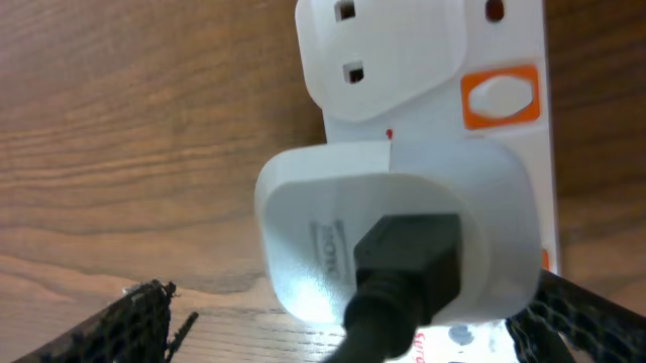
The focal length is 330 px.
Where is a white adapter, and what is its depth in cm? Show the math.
Pixel: (425, 70)
Opposite edges: (270, 162), (551, 162)
Size in the image = 551 - 270 = 281 px
True size ≈ 8.0 cm
Distance = focal length · true size / size in the image = 330 · 8.0 / 281 = 9.4 cm
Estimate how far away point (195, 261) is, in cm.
17.2
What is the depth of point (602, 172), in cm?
10.5
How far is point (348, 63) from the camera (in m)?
0.098
